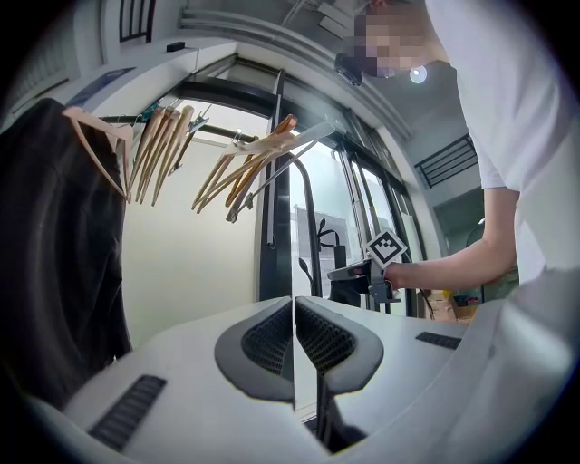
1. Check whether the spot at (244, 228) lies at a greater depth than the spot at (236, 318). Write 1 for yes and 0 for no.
1
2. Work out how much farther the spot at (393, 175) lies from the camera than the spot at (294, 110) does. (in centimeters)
79.3 centimeters.
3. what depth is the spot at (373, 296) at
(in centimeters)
26.8 centimeters.
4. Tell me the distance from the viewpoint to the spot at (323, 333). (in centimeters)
7.1 centimeters.
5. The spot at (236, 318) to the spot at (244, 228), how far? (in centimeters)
60.1 centimeters.
